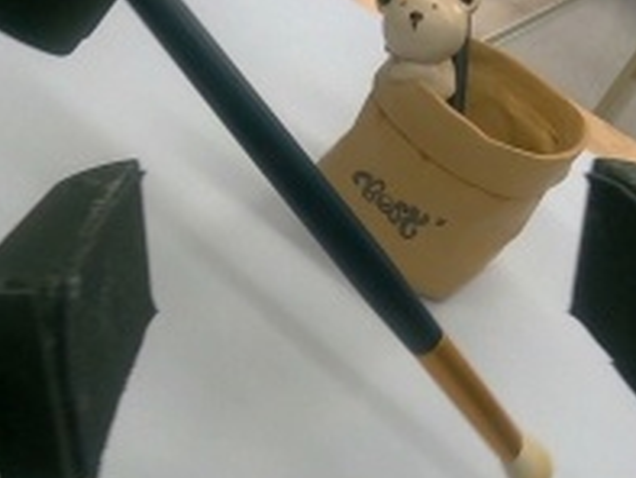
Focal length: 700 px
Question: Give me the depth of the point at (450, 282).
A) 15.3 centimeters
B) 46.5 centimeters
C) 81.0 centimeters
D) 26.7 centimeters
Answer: D

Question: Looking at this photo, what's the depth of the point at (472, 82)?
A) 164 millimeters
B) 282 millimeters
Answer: B

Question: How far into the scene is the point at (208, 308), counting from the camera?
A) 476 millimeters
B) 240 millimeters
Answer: B

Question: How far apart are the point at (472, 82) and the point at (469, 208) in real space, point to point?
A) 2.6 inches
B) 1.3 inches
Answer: A

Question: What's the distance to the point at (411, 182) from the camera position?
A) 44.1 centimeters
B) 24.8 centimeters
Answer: B

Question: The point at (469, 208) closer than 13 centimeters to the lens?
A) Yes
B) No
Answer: B

